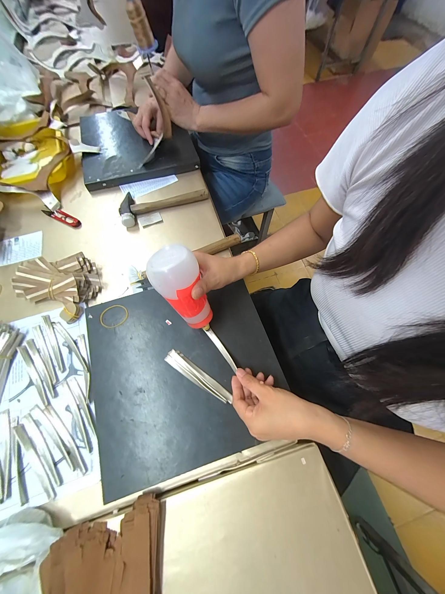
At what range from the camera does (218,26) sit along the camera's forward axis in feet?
1.289

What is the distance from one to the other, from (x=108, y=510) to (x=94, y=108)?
1.028m

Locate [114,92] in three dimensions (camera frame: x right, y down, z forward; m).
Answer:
(-0.375, -0.711, 0.716)

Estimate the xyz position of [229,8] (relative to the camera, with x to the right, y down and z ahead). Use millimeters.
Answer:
(12, -516, 367)

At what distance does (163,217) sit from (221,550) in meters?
0.591

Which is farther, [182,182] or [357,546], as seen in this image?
[182,182]

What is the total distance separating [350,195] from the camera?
228 mm

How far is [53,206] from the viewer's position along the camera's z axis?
499 millimetres

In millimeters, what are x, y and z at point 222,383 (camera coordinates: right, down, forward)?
(0, 142, 339)

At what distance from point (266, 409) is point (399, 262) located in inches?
8.49

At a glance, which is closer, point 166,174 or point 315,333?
point 315,333

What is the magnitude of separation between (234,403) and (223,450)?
0.080m

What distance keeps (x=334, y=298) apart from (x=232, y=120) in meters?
0.495

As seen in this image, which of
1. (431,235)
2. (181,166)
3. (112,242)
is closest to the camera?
(431,235)

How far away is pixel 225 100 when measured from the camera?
510 mm

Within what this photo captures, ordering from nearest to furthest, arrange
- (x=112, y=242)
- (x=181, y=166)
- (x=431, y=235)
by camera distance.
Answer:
(x=431, y=235)
(x=112, y=242)
(x=181, y=166)

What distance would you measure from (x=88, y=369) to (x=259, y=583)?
381 millimetres

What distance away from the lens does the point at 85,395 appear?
13.66 inches

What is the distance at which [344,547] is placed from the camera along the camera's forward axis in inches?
10.62

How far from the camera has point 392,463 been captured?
0.755 ft

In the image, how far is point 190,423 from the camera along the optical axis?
0.316 m

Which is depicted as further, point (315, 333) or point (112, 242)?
point (112, 242)

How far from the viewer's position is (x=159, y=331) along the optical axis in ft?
1.223
